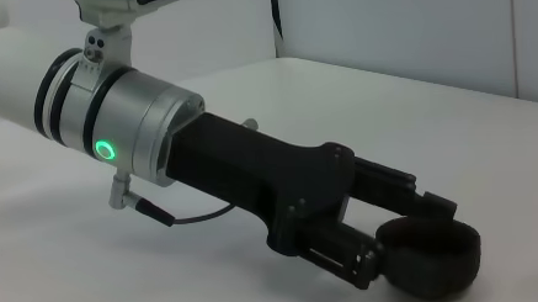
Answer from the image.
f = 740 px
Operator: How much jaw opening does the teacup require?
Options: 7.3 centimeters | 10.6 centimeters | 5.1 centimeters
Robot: 5.1 centimeters
